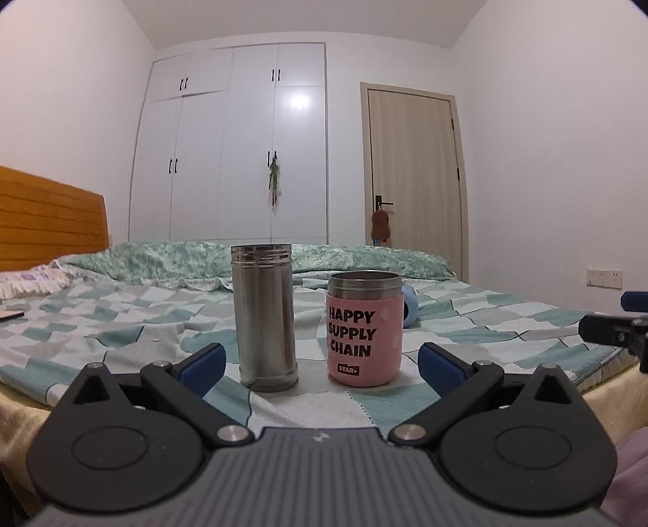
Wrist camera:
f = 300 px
Question: What is the distance between the camera and the steel flask seen at 265,316? Round it.
Answer: 0.3 m

Question: What is the distance between the camera and the pink cup seen at 365,330? Round it.
Answer: 0.3 m

Question: What is the distance between the camera and the spot at pixel 345,22? Round it.
Answer: 2.1 m

Question: What is the distance between the camera and the spot at pixel 236,187? Round it.
Answer: 2.3 m

Question: What is the distance between the camera and the spot at pixel 505,222? Round it.
Answer: 1.9 m

